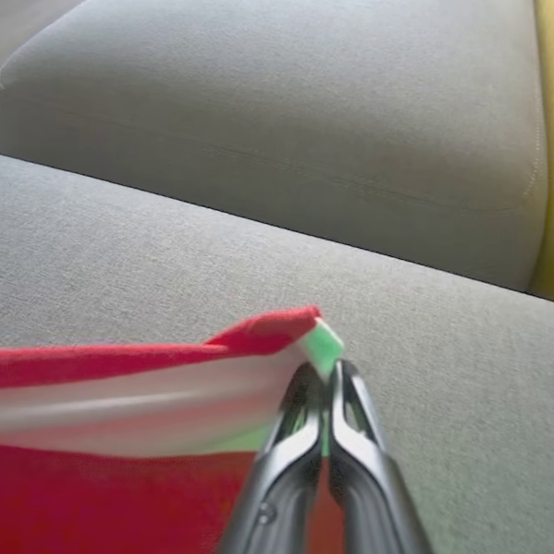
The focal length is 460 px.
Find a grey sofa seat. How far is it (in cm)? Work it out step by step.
Pixel: (298, 95)
Opposite edges: (75, 9), (543, 133)
Size in the image = sqrt((543 - 75)^2 + (133 - 9)^2) = 484 px
Physical size: about 48.0 cm
Depth = focal length * physical size / size in the image = 460 * 48.0 / 484 = 45.6 cm
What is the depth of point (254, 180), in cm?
40.9
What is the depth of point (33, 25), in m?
1.423
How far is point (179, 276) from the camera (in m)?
0.242
